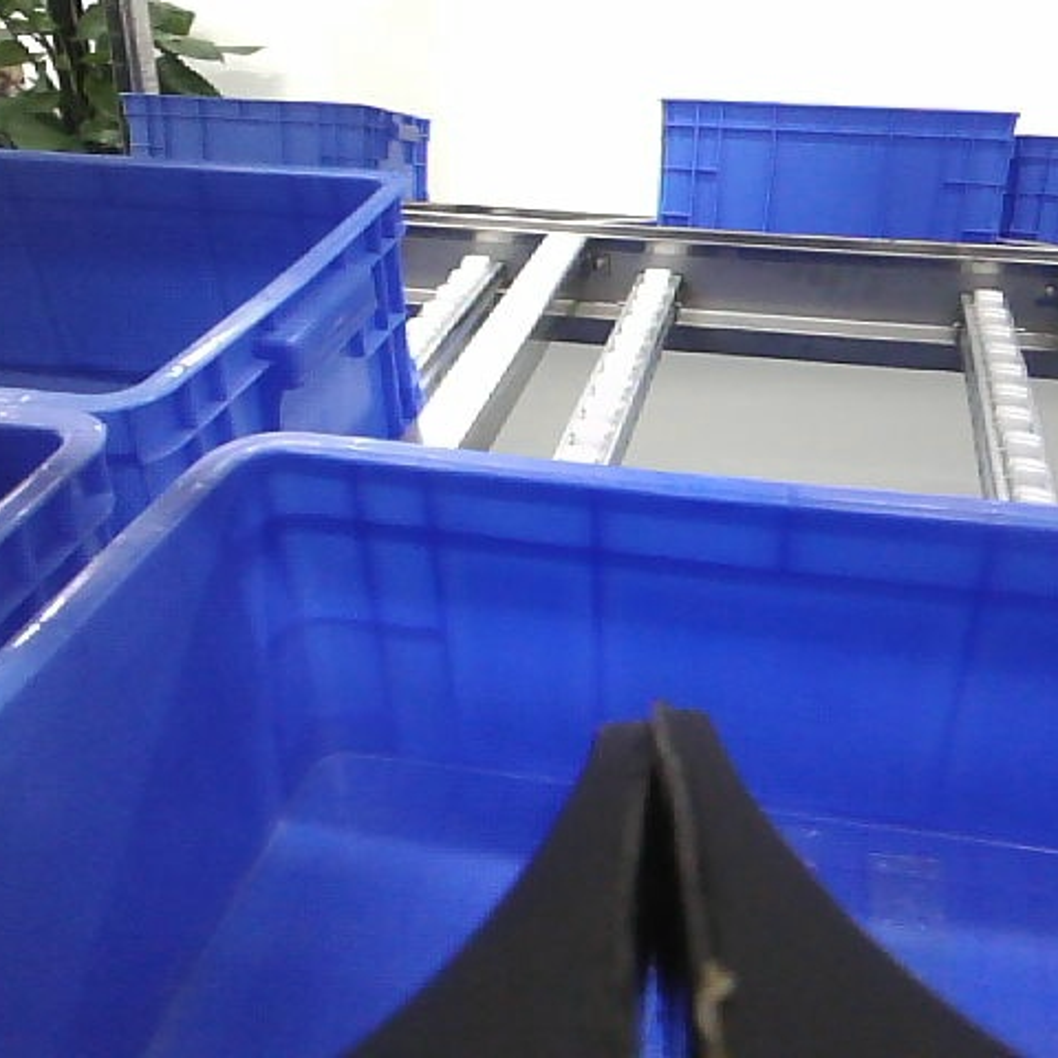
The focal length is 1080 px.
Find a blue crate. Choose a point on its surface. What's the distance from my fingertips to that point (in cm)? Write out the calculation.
Where the fingertips would meet: pixel (660, 801), depth ≈ 11.7 cm
Blue crate: pixel (750, 166), depth ≈ 137.0 cm
Ahead = object depth - fingertip depth = 137.0 - 11.7 = 125.3 cm
Right of the fingertips ≈ 14.6 cm
Down from the fingertips ≈ -45.6 cm
Total distance = sqrt(ahead^2 + right^2 + down^2) = sqrt(125.3^2 + 14.6^2 + (-45.6)^2) = 134.1 cm
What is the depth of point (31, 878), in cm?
30.9
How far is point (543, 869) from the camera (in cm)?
8.4
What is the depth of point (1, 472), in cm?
43.6
